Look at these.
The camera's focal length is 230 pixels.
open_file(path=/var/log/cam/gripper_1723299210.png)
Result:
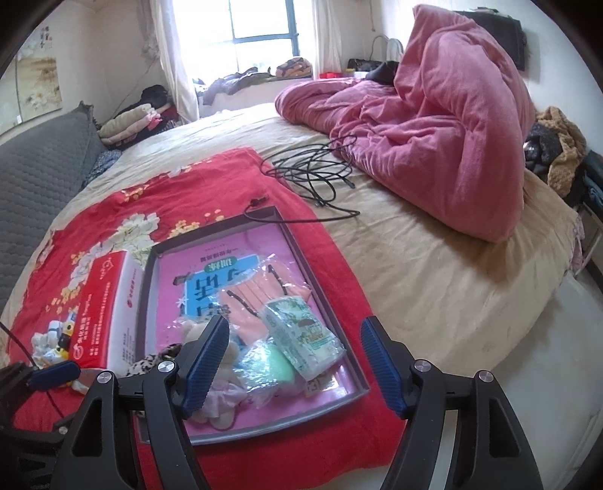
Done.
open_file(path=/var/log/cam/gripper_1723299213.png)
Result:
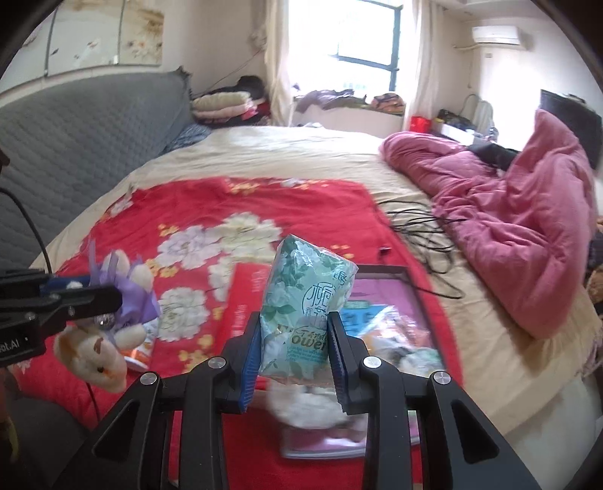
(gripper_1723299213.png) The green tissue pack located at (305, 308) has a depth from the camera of eleven centimetres.
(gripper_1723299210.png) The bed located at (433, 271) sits twenty-eight centimetres from the camera.
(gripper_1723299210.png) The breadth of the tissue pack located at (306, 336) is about four centimetres.
